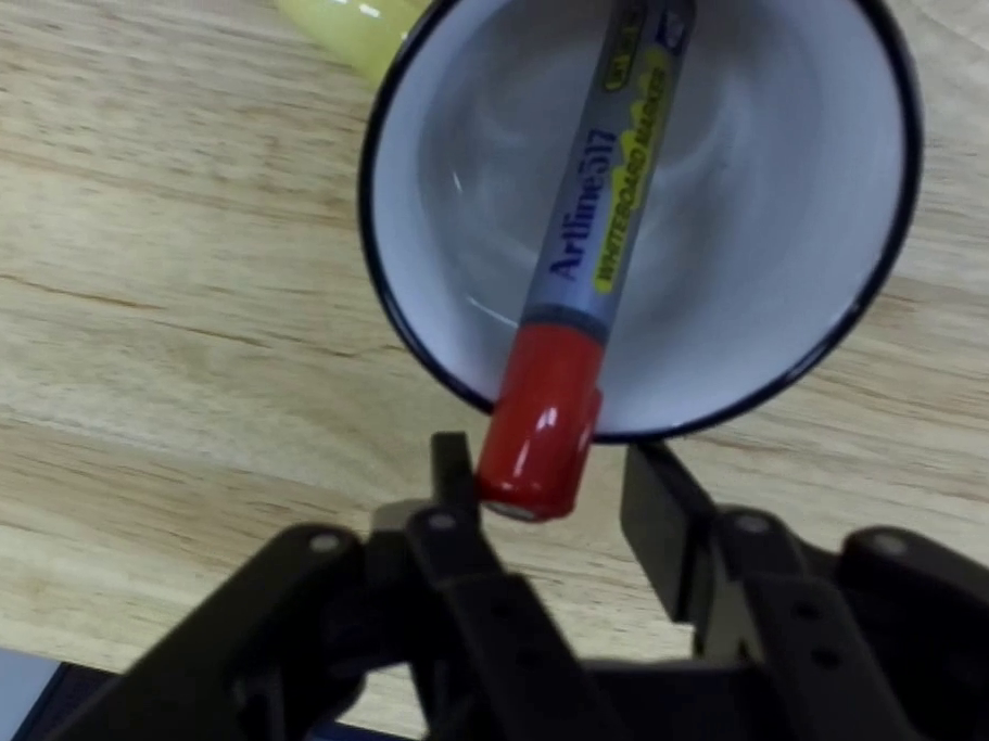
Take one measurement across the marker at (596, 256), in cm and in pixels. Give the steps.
True size: about 1.7 cm
Opposite edges: (543, 243), (628, 265)
Size in pixels = sqrt((628 - 543)^2 + (265 - 243)^2) = 88 px
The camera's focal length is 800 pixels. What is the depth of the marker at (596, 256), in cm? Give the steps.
Depth = focal length * true size / size in pixels = 800 * 1.7 / 88 = 15.5 cm
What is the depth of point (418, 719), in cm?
33.7
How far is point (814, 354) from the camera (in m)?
0.157
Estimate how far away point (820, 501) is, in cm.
26.5
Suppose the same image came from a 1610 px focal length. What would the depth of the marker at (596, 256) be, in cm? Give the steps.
Depth = focal length * true size / size in pixels = 1610 * 1.7 / 88 = 31.1 cm
